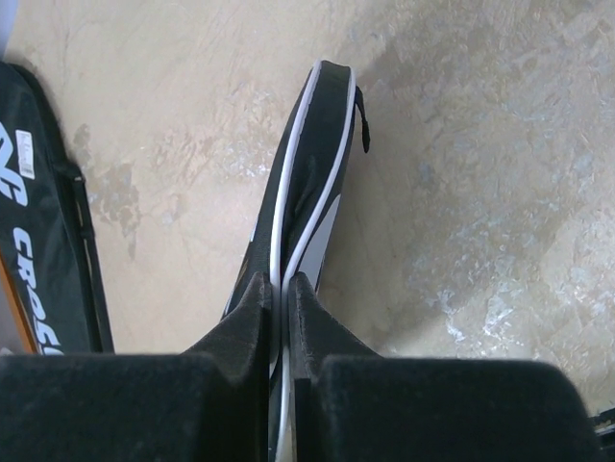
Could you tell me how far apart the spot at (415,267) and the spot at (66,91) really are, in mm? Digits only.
454
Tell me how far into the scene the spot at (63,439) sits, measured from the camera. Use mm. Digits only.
29
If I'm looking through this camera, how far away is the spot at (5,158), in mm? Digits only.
547
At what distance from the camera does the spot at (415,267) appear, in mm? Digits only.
333
